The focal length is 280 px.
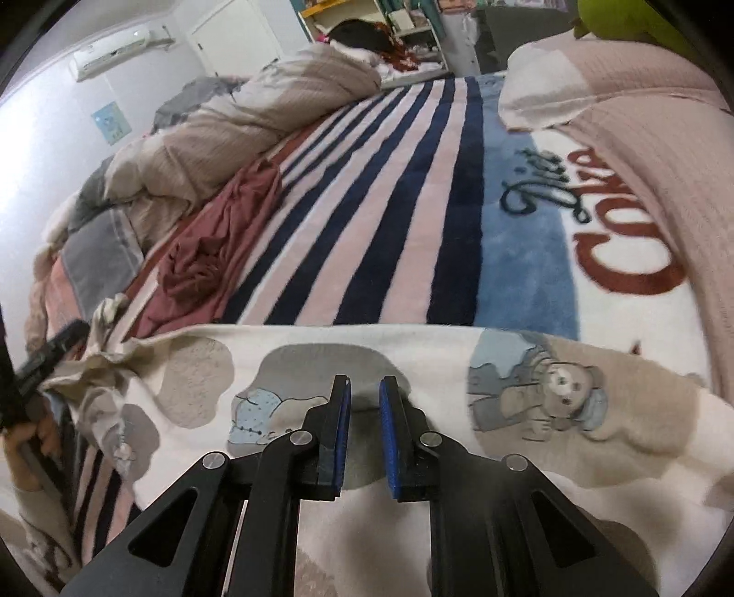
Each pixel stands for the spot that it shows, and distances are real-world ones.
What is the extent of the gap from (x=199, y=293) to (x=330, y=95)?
2.310 ft

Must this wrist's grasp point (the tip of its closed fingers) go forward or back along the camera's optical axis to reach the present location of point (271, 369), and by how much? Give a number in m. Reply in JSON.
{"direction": "forward", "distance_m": 0.047}

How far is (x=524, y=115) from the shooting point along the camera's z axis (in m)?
0.28

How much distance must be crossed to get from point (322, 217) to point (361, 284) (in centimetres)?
13.1

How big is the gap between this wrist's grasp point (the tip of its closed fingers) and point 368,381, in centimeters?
1.5

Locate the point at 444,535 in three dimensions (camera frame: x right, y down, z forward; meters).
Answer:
(0.018, 0.047, 0.043)

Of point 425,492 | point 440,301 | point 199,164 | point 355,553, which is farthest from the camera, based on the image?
point 199,164

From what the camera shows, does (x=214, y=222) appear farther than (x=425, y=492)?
Yes

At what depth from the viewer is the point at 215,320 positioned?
9.95 inches

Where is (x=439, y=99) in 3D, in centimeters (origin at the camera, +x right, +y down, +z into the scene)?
(18.1, -48.5, 49.2)

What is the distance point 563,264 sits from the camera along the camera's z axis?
0.15 meters

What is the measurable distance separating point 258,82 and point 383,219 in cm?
68.8

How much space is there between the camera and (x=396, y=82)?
3.556 feet

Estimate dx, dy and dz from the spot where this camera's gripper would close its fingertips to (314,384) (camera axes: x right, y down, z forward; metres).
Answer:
(-0.027, 0.005, 0.027)

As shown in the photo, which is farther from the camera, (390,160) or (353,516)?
(390,160)

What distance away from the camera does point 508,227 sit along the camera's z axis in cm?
19.3

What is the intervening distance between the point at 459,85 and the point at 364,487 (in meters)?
0.86

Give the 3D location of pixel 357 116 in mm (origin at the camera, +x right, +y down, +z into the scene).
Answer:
(-7, -479, 575)

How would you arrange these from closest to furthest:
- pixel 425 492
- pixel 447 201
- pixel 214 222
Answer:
pixel 425 492 < pixel 447 201 < pixel 214 222

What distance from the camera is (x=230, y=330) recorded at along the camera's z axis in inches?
8.39

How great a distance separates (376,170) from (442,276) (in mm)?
219

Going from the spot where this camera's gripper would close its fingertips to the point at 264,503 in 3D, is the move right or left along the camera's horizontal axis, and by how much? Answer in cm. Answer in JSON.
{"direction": "left", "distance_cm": 2.3}

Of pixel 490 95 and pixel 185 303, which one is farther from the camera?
pixel 490 95

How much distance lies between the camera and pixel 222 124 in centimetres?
50.5

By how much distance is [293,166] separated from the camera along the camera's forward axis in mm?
480

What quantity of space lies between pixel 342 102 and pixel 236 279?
0.71 meters

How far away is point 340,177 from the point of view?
360 millimetres
